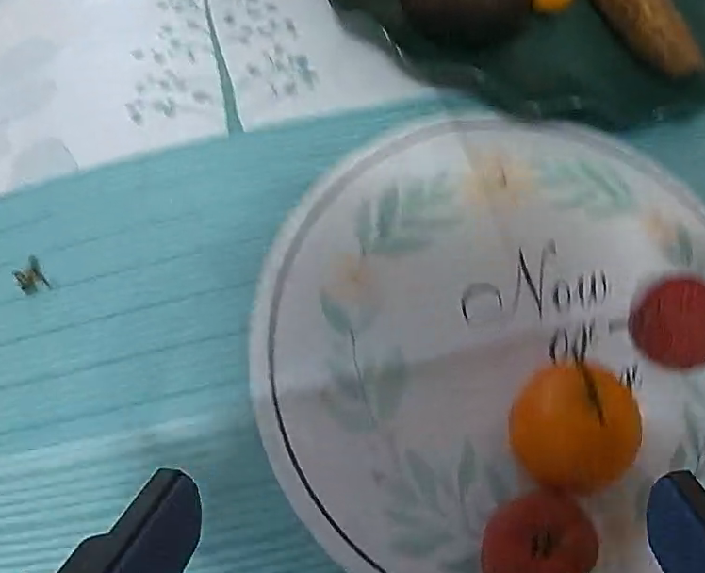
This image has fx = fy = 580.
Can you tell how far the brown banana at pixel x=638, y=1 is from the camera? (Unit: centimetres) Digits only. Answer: 23.4
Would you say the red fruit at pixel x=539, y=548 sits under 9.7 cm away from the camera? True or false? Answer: false
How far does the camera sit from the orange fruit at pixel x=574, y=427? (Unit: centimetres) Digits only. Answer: 14.7
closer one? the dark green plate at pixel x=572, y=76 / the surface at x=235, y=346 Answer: surface at x=235, y=346
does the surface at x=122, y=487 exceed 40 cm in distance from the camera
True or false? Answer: false
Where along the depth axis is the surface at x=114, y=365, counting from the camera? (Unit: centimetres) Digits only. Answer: 18.5
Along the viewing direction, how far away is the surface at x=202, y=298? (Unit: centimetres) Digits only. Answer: 19.7
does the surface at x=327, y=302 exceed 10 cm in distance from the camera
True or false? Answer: true
